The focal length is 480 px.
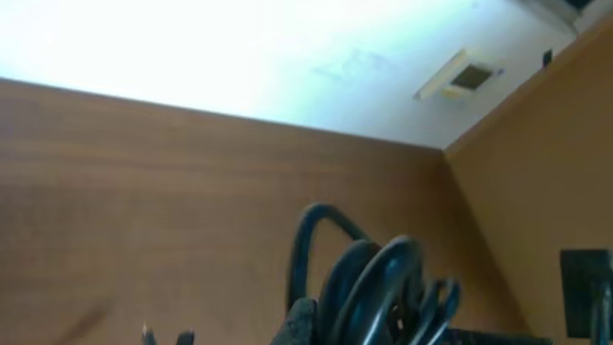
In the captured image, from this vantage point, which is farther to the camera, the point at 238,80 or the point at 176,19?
the point at 238,80

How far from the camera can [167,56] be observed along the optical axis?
63.5 cm

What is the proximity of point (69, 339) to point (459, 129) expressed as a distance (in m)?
0.83

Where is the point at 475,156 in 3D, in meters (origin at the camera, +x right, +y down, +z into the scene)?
(0.376, -0.036, 1.031)

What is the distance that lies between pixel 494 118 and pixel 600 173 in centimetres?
24.8

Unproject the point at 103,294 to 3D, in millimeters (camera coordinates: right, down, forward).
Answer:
(-212, 127, 520)

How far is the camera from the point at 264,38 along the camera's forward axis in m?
0.65

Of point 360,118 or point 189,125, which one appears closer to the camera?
point 189,125

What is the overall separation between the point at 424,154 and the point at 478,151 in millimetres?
120

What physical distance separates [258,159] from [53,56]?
30.6 centimetres

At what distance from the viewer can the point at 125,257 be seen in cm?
55.4

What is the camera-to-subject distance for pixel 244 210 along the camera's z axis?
682 millimetres

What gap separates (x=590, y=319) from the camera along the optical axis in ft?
0.67

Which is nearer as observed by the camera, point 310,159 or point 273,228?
point 273,228

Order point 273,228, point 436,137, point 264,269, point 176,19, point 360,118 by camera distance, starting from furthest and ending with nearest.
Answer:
point 436,137 → point 360,118 → point 273,228 → point 264,269 → point 176,19

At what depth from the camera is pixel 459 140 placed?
106.5 centimetres

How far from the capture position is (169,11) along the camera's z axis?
576 mm

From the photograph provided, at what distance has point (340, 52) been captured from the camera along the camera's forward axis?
71.5cm

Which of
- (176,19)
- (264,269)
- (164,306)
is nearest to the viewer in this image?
(164,306)

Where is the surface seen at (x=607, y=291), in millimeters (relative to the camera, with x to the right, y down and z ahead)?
(134, 53, 202)

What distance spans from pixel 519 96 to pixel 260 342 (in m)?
0.72

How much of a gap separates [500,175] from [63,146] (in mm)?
801

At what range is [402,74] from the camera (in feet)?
2.64
